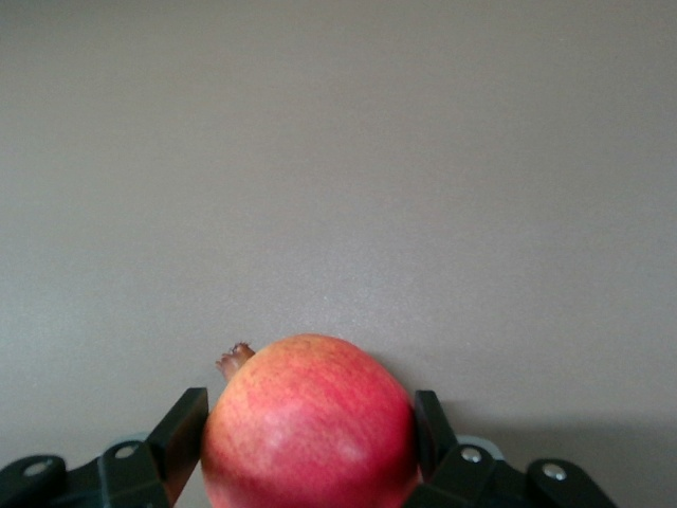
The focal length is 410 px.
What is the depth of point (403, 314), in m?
0.19
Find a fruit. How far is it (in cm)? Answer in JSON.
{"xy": [309, 429], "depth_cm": 11.9}
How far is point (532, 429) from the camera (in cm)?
16.8
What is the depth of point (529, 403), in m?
0.17
